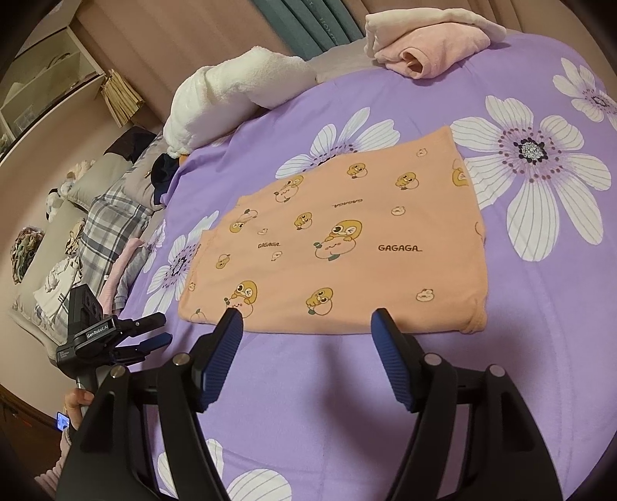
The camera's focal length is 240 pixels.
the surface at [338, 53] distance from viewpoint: 691 mm
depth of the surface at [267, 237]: 283 mm
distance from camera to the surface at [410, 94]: 298 mm
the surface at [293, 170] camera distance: 387 mm
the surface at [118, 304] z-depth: 484 mm
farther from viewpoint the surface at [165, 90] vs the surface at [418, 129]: the surface at [165, 90]
